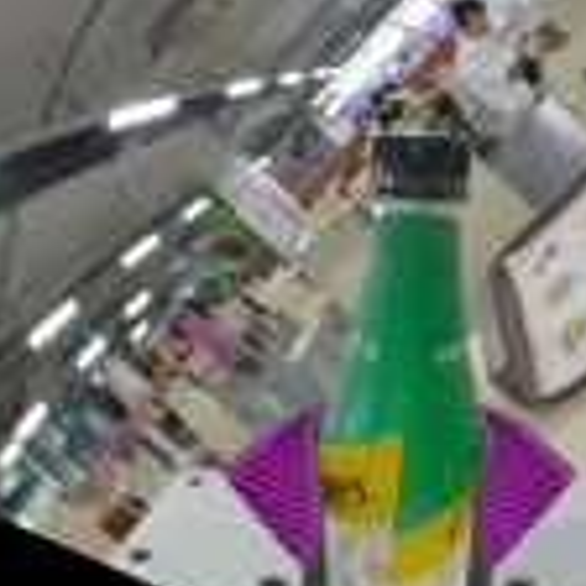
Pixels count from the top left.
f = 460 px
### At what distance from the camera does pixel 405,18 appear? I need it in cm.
636

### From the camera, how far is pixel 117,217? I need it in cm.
684

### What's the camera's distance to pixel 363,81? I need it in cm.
690

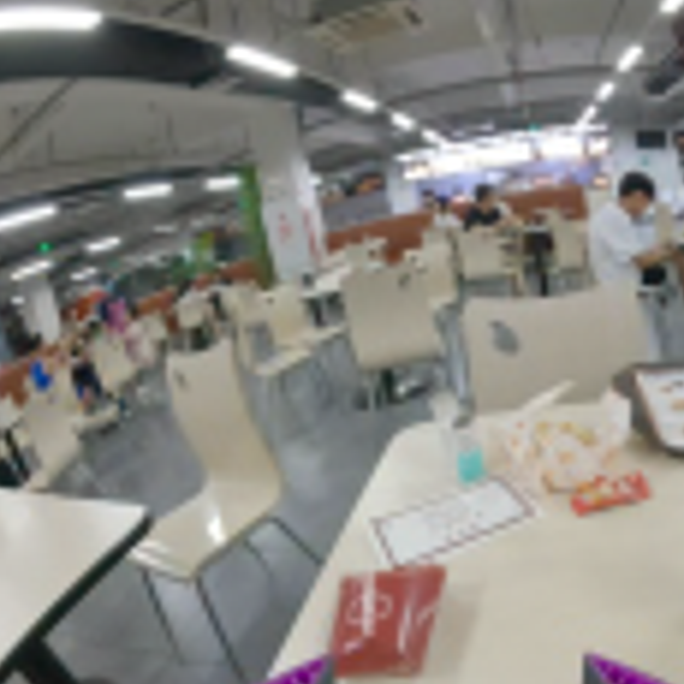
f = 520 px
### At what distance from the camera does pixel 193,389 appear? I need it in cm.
143

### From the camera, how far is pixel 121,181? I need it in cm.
619

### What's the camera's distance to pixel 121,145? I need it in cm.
597

